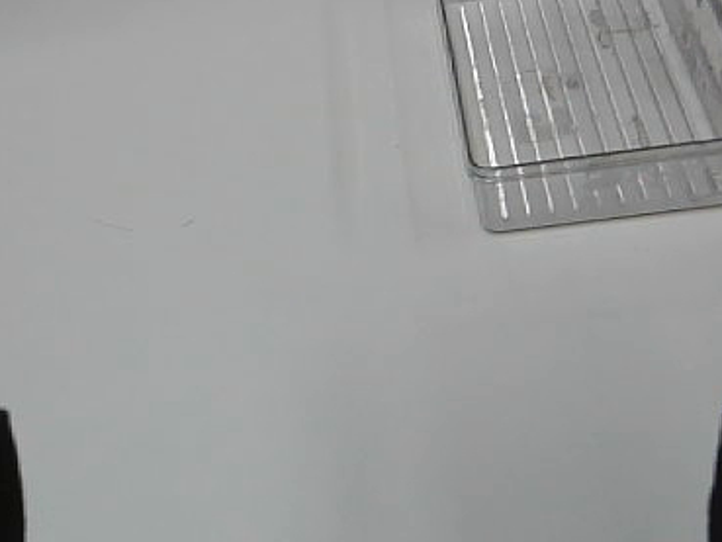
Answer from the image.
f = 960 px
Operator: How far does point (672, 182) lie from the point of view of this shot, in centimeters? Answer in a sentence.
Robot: From the viewpoint of this photo, point (672, 182) is 43.4 centimeters away.
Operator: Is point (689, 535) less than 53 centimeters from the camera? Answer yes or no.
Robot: yes
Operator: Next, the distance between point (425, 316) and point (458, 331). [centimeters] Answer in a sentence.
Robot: The Euclidean distance from point (425, 316) to point (458, 331) measures 1.7 centimeters.
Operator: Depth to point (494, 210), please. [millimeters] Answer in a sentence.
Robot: In camera coordinates, point (494, 210) has a depth of 445 millimeters.
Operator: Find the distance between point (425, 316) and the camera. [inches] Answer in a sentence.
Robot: The depth of point (425, 316) is 16.8 inches.
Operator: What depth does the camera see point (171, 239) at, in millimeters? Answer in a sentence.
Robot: The camera sees point (171, 239) at a depth of 468 millimeters.
